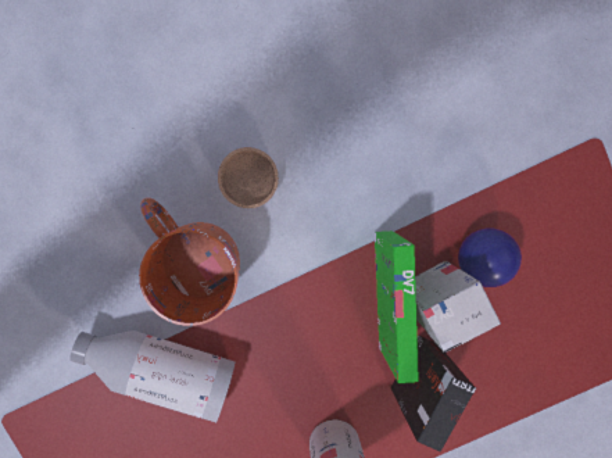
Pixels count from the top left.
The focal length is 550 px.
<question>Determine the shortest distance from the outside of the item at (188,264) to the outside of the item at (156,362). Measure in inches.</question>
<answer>1.6 inches</answer>
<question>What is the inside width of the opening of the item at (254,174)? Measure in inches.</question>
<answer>2.0 inches</answer>
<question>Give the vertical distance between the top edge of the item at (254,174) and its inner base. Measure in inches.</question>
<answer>0.6 inches</answer>
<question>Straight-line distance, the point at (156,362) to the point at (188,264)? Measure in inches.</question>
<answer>3.9 inches</answer>
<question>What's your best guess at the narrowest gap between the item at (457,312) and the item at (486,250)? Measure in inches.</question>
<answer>0.2 inches</answer>
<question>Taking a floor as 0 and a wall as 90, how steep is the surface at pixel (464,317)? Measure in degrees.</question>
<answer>0°</answer>
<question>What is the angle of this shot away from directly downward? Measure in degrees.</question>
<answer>8°</answer>
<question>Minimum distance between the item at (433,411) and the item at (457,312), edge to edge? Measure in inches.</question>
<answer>0.6 inches</answer>
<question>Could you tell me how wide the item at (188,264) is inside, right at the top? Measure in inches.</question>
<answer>3.2 inches</answer>
